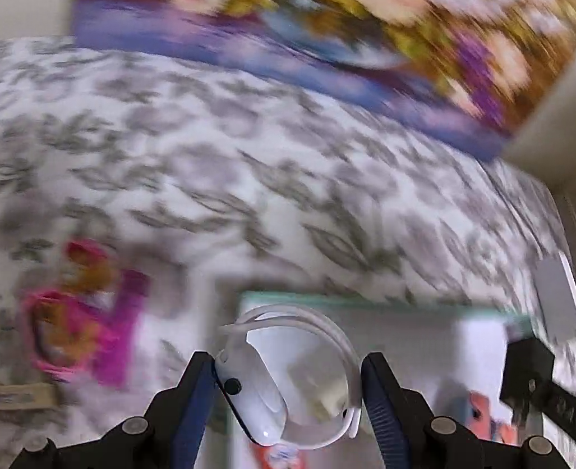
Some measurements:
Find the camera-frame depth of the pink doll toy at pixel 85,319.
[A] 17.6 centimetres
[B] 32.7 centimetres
[A]

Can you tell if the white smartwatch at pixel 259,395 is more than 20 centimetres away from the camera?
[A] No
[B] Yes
[A]

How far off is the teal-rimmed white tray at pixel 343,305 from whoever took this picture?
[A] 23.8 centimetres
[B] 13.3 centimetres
[A]

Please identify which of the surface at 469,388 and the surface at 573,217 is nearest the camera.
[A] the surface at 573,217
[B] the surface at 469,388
[B]

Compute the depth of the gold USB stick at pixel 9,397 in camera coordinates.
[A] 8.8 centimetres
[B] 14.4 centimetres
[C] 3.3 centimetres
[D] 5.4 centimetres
[B]

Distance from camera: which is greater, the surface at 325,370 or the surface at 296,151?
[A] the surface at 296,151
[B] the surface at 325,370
[A]

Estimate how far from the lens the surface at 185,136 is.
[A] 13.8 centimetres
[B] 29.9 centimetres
[B]

